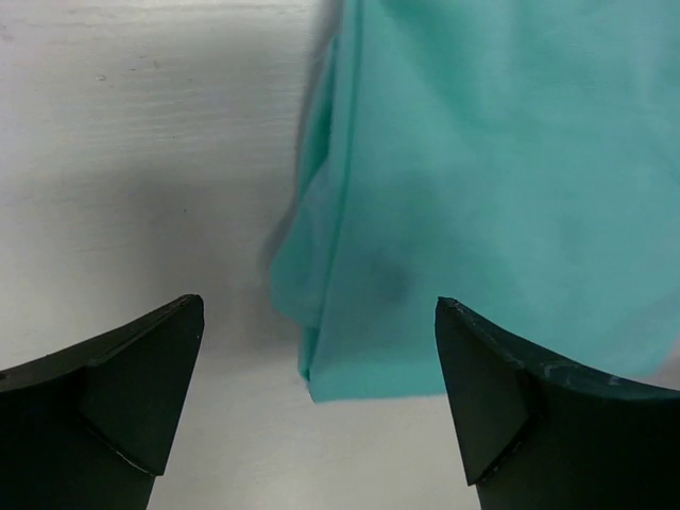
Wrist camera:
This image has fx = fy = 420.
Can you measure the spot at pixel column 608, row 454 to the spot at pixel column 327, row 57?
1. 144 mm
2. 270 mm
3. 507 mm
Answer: 1
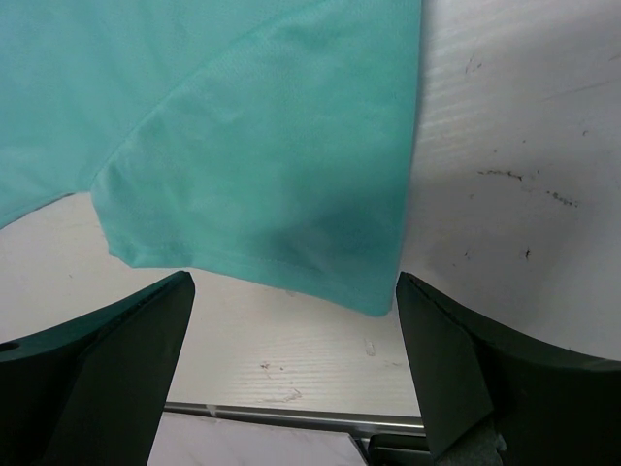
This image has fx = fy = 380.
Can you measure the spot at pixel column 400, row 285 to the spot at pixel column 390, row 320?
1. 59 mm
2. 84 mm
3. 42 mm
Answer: 3
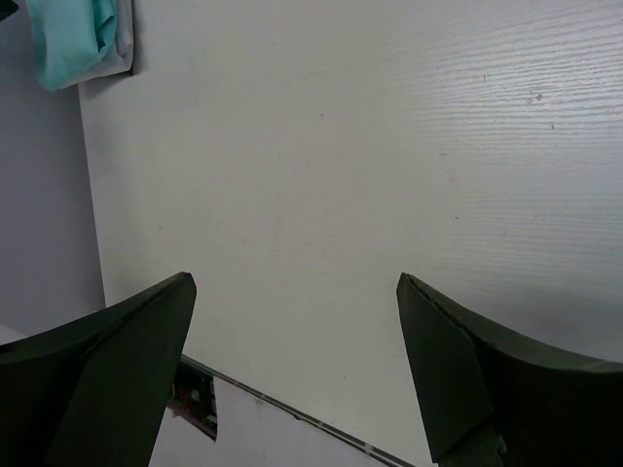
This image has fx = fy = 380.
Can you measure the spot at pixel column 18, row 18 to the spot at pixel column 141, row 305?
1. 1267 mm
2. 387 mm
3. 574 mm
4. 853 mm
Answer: 4
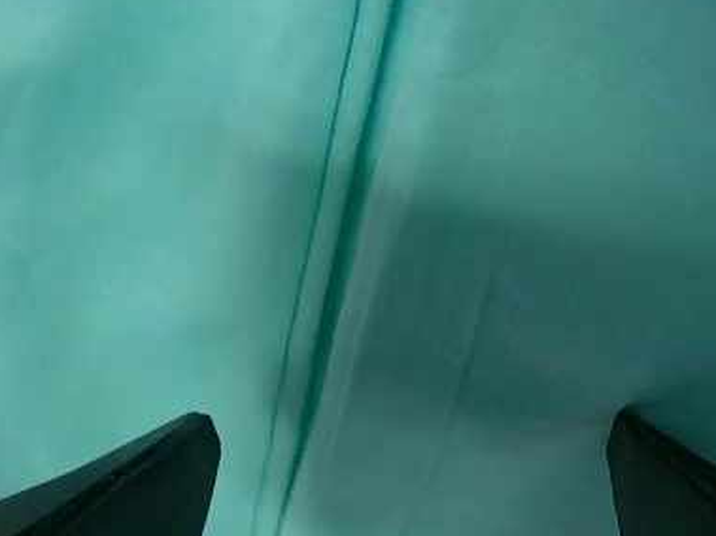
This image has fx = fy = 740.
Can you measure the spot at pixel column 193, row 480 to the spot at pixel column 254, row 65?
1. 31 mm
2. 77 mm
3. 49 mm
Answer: 2
